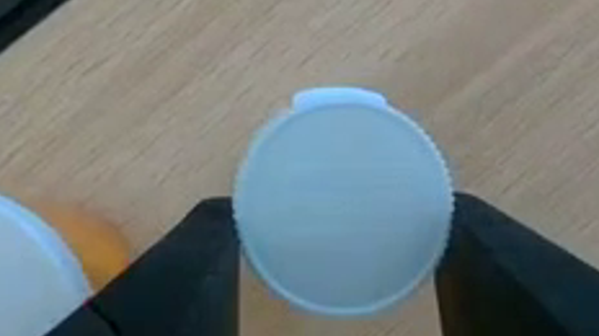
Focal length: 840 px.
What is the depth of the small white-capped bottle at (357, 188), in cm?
9.7
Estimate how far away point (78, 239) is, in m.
0.14
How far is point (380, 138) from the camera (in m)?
0.10
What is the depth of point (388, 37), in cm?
17.0
